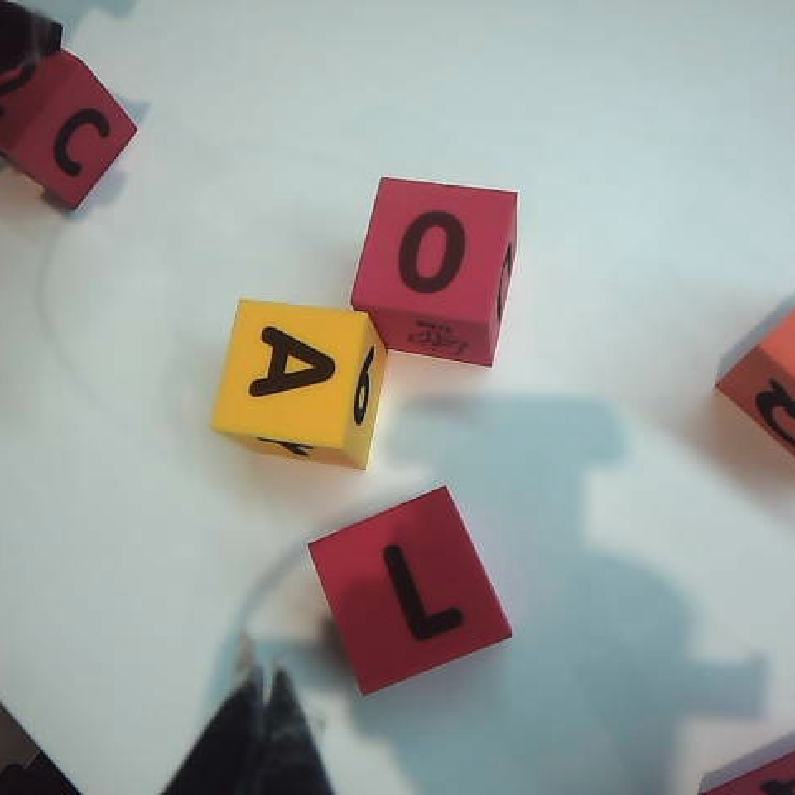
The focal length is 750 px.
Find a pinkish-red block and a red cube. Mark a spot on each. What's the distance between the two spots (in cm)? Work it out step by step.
Pinkish-red block: at (434, 272), depth: about 26.5 cm
Red cube: at (48, 115), depth: about 32.7 cm
Gap across the image: about 17.7 cm
Depth gap = 32.7 - 26.5 = 6.2 cm
Straight-line distance = sqrt(gap across the image^2 + depth gap^2) = sqrt(17.7^2 + 6.2^2) = 18.8 cm
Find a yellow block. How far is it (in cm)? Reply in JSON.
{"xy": [305, 365], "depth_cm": 26.7}
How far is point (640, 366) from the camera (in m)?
0.29
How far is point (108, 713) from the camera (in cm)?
30.2
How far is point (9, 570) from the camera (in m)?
0.33
